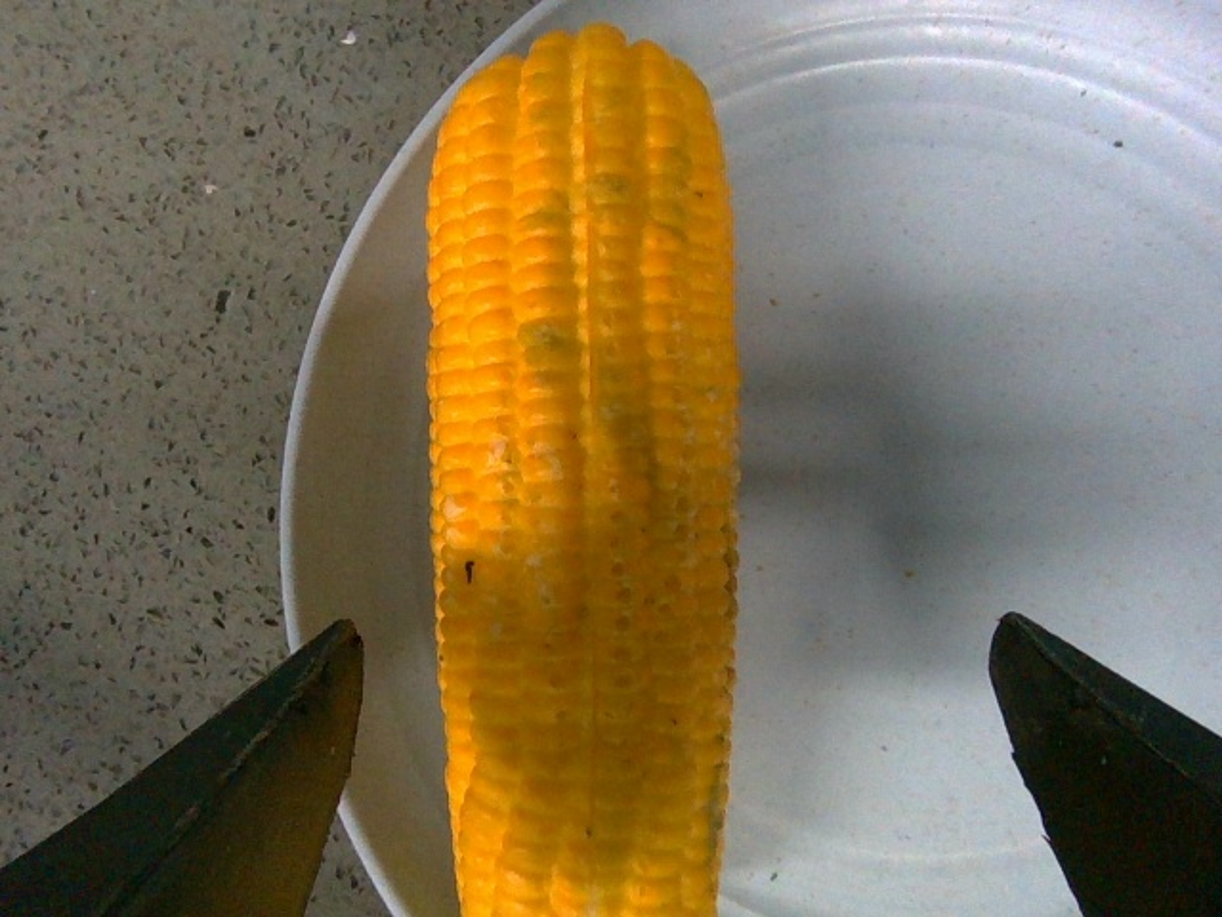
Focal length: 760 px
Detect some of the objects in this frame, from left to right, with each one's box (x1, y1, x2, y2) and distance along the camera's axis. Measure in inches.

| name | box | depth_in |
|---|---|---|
| white plate | [283, 0, 1222, 917] | 5.7 |
| yellow corn cob | [428, 25, 739, 917] | 4.1 |

